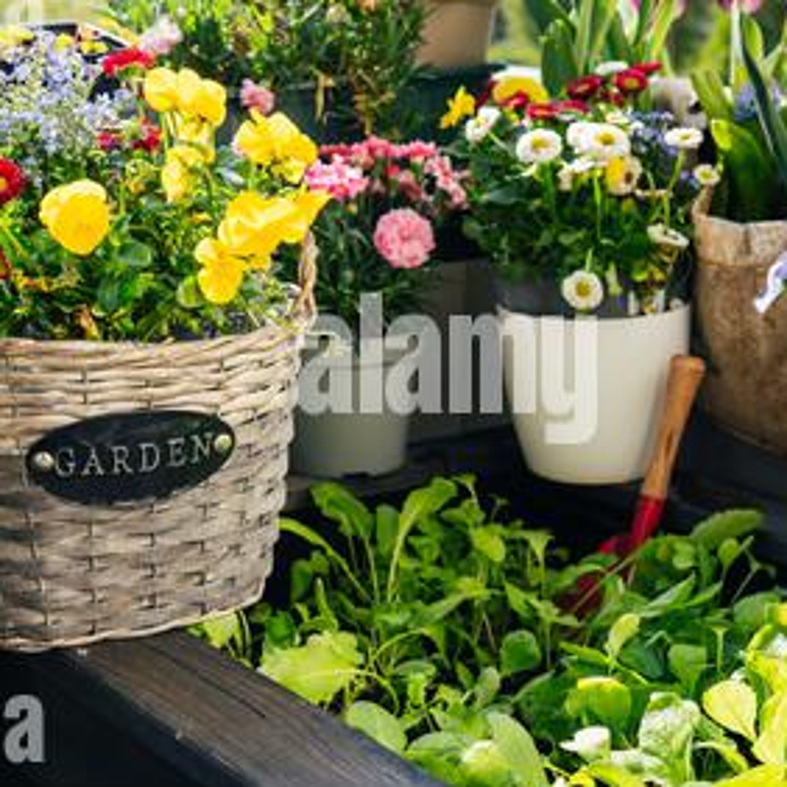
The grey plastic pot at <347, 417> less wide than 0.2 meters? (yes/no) Yes.
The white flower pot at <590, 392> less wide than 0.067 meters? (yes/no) No.
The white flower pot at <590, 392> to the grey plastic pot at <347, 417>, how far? 0.19 meters.
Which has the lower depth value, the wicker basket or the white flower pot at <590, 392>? The wicker basket.
